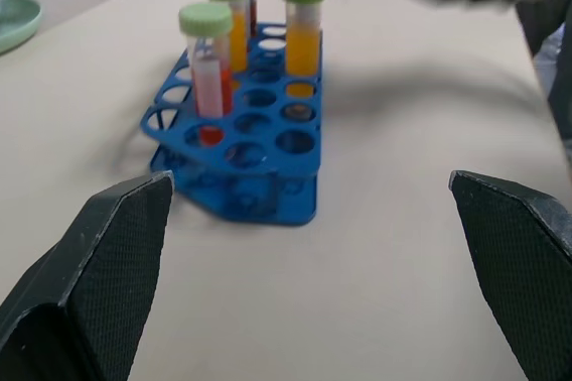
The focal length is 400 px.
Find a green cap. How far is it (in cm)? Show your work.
Pixel: (209, 20)
Opposite edges: (179, 20), (232, 20)
Apparent span = 232 - 179 = 53 px
Actual span ≈ 3.2 cm
Depth = focal length × actual span / apparent span = 400 × 3.2 / 53 = 24.2 cm
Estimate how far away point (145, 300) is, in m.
0.081
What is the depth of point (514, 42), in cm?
51.0
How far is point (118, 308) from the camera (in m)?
0.070
